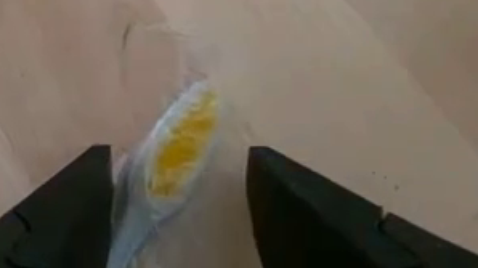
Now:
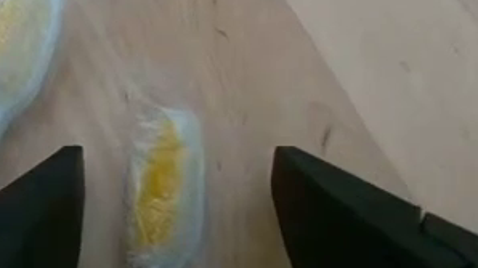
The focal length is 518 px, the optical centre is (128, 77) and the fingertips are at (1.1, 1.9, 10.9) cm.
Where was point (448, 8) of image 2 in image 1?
out of view
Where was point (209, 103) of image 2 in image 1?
[9, 20]
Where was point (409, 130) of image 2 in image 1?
[206, 17]
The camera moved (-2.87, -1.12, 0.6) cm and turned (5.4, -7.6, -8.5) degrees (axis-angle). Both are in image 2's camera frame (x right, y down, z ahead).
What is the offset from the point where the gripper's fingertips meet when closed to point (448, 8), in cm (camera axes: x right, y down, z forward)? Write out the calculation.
Match in image 1: out of view, so can't triangulate
Depth ~ 13.9 cm
Right of the camera = (x - centre x) * depth / focal length = (448 - 128) * 13.9 / 518 = 8.6 cm
Down from the camera = (y - centre y) * depth / focal length = (8 - 77) * 13.9 / 518 = -1.9 cm
Offset = (right, down, depth) - fingertips = (8.6, -1.9, 13.9) - (1.1, 1.9, 10.9) = (7.5, -3.8, 3.0) cm
Between the fingers? no
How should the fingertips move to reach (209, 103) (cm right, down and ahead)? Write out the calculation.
Match in image 1: (9, 20)
Lens distortion: small
Corrected for the turn = (9, 20) rotated by (-5.4, 7.6, 8.5) degrees = (86, 58)
Shift in x = 86 - 209 = -123 px
Pixels from centre = 86 - 128 = -42 px
Depth = (focal length * move right - pixels from centre * move ahead) / shift = (518 * (-2.87) - (-42) * 0.6) / (-123) = (-1486.66 - (-25.2)) / (-123) = -1461.46 / (-123) = 11.9 cm
Right of the camera = (x - centre x) * depth / focal length = (209 - 128) * 11.9 / 518 = 1.9 cm
Down from the camera = (y - centre y) * depth / focal length = (103 - 77) * 11.9 / 518 = 0.6 cm
Offset = (right, down, depth) - fingertips = (1.9, 0.6, 11.9) - (1.1, 1.9, 10.9) = (0.8, -1.3, 1.0) cm
Between the fingers? maybe
